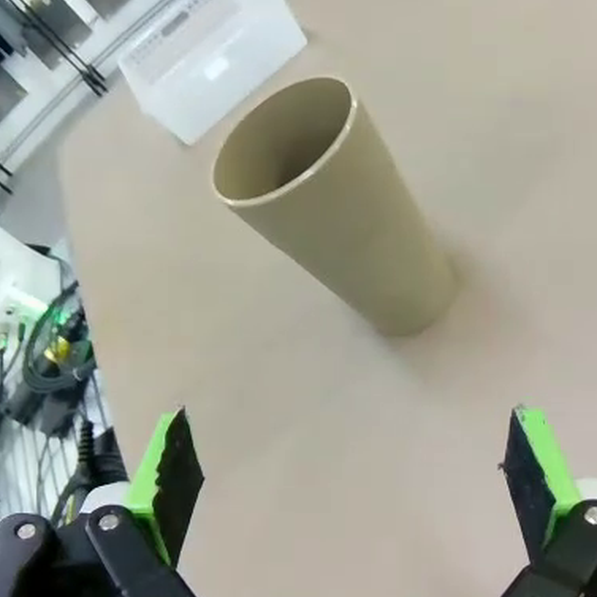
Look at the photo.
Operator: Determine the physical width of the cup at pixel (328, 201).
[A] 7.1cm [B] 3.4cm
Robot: A
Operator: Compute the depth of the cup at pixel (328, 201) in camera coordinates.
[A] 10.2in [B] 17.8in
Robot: A
